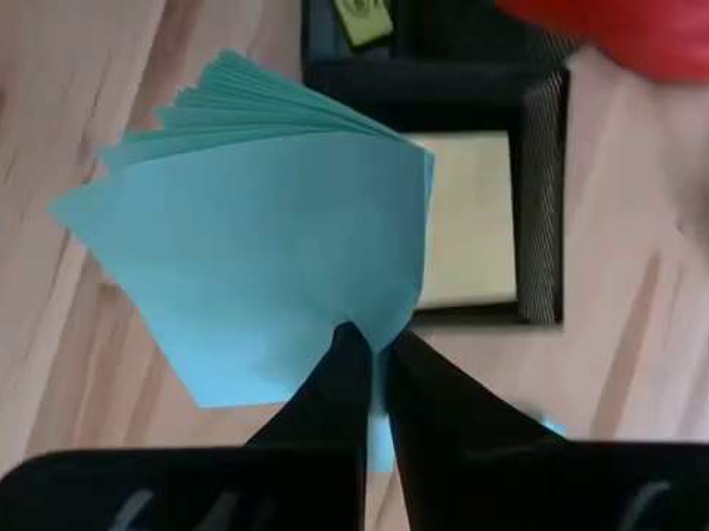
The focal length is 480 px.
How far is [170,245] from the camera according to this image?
12.6 centimetres

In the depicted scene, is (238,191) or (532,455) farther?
(238,191)

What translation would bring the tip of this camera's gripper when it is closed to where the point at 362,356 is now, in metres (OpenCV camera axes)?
(-0.005, -0.002, -0.021)

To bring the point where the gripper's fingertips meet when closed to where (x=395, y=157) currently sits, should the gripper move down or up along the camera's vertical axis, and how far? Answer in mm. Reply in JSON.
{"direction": "up", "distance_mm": 45}

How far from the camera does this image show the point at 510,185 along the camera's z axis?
0.227 meters

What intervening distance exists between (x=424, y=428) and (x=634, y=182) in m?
0.222

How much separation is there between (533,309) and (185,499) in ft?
0.726

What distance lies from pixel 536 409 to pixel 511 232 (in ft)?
0.300

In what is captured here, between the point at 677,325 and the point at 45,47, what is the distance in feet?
1.101

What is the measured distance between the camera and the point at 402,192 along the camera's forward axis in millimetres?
114

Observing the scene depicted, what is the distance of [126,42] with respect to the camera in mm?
218

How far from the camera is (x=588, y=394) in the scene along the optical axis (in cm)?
24.4

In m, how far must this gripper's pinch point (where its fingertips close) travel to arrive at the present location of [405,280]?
0.017

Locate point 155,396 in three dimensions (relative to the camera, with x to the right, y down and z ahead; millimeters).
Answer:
(-97, 64, 228)

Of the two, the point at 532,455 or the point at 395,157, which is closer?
the point at 532,455

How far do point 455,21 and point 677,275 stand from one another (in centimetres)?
16.7

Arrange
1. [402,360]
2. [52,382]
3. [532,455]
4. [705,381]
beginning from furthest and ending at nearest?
[705,381] > [52,382] > [402,360] > [532,455]

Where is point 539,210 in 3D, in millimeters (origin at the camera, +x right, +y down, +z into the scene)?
(89, -27, 232)

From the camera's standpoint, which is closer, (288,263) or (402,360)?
(402,360)

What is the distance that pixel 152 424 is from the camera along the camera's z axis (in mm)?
229

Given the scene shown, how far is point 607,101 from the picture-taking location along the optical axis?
0.236m

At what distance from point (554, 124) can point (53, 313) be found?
10.09 inches

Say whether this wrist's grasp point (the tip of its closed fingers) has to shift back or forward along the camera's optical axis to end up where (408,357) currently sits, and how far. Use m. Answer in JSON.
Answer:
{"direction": "back", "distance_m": 0.021}

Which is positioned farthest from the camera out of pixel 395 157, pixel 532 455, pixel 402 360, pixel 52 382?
pixel 52 382

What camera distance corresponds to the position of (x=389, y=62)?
0.220 metres

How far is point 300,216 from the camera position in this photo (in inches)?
4.62

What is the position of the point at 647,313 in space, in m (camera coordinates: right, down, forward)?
(0.148, 0.024, 0.244)
